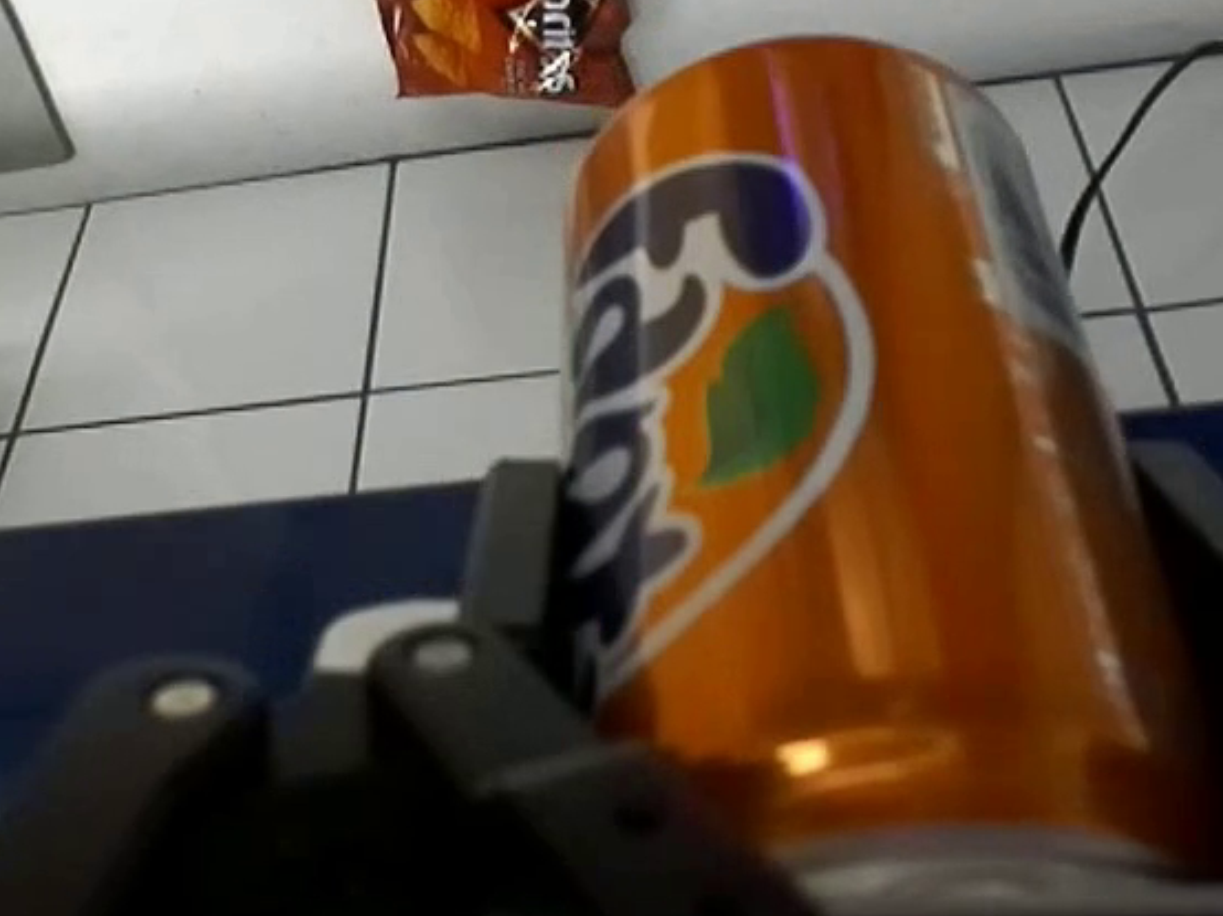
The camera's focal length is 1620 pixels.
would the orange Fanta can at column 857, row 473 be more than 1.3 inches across yes
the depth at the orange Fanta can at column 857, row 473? 13 centimetres
